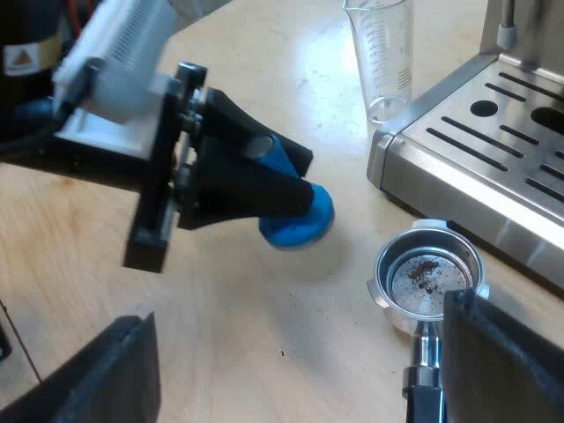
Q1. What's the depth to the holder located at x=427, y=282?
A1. Close to 12.6in.

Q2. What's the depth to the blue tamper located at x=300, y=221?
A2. Close to 13.1in.

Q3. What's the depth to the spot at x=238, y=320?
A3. Close to 15.1in.

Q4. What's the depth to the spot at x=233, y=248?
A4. Close to 16.8in.

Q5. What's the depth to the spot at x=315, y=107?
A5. Close to 20.6in.

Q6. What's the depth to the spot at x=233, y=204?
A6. Close to 12.1in.

